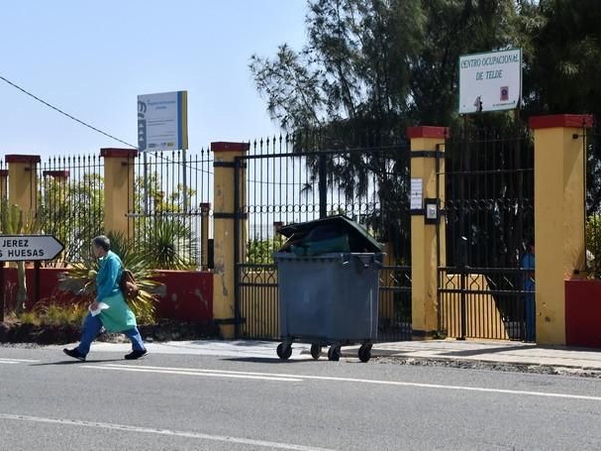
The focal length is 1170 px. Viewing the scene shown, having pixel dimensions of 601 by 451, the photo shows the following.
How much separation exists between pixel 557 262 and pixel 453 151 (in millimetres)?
2960

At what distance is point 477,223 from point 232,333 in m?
4.08

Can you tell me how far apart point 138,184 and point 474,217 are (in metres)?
21.1

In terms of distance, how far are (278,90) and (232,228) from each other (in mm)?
10939

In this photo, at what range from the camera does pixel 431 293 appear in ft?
51.4

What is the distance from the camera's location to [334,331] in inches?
529

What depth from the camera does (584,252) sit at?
1462cm

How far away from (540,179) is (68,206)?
31.1ft

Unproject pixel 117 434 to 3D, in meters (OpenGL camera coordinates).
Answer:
(-1.35, -1.54, -8.61)

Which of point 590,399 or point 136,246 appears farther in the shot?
point 136,246

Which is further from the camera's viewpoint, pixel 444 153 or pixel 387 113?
pixel 387 113

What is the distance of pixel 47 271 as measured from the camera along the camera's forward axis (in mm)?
19106

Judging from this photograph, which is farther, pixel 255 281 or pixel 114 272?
pixel 255 281

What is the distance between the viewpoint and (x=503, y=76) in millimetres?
16467

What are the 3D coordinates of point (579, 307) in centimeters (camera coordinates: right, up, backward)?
(338, -99, -1416)

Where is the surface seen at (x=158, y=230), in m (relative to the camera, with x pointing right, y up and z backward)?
(-2.34, -0.08, -19.32)

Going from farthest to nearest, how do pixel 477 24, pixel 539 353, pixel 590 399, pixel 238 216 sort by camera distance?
pixel 477 24, pixel 238 216, pixel 539 353, pixel 590 399

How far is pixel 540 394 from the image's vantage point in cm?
1039

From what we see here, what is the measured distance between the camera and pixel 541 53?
86.6 feet

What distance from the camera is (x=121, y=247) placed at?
691 inches

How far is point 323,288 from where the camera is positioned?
13.7 metres

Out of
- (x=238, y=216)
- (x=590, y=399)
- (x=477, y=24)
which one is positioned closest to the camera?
(x=590, y=399)

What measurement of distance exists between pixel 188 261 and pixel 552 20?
12122mm
